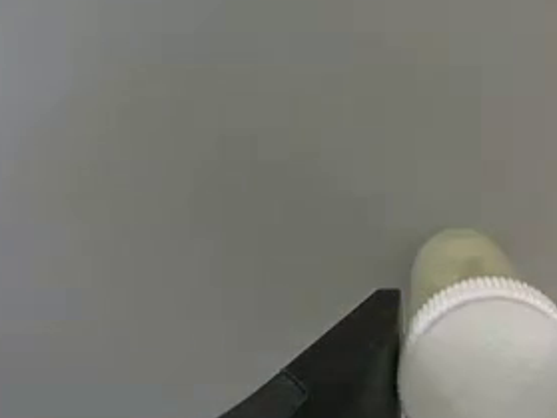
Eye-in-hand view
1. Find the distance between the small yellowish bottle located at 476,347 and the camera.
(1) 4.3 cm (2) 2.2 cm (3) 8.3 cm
(3)
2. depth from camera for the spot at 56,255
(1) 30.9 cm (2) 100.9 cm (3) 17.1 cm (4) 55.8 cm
(3)
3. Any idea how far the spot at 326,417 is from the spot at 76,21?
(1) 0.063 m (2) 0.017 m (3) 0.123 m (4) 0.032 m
(3)
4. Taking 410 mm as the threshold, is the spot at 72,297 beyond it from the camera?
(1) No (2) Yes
(1)
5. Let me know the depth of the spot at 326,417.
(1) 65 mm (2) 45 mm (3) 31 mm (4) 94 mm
(1)
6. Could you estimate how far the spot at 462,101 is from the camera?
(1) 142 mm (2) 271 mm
(1)
